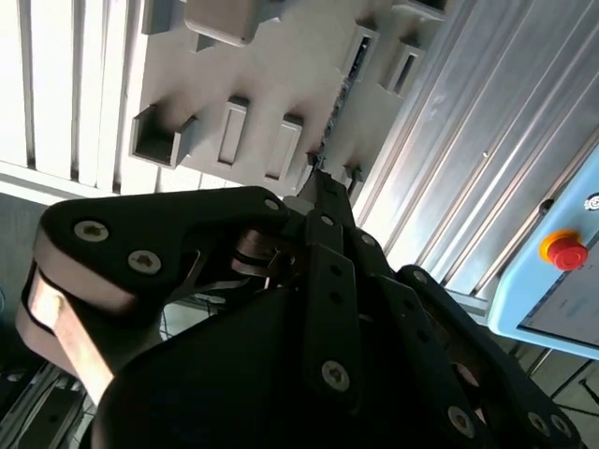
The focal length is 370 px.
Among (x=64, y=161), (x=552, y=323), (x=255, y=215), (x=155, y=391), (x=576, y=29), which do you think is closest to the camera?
(x=155, y=391)

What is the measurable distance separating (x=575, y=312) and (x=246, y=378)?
1.465 feet

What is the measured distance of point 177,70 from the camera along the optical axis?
0.295 m

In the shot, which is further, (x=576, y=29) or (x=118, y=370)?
(x=576, y=29)

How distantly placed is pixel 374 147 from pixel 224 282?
243mm

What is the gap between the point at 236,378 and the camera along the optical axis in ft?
0.215

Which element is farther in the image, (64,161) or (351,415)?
(64,161)

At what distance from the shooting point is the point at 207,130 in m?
0.321

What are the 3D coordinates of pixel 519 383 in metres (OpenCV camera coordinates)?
(0.057, 0.042, 0.095)

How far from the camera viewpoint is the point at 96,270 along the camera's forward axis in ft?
0.228

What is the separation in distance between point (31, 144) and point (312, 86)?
267 millimetres

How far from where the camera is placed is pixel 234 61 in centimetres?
29.1

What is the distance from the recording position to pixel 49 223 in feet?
0.241

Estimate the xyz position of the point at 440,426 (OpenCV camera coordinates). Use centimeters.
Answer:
(2.6, 3.8, 6.8)

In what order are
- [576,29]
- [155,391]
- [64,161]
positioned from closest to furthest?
[155,391]
[576,29]
[64,161]

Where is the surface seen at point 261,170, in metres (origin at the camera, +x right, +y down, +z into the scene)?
(-0.033, -0.046, 0.337)

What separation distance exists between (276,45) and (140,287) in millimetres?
260

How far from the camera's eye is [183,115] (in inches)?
12.39

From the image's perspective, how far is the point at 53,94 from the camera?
12.35 inches

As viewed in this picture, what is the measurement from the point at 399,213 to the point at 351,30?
0.173 meters

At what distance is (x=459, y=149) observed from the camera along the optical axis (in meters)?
0.330

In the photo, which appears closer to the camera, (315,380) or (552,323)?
(315,380)

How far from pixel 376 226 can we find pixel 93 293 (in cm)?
32.6
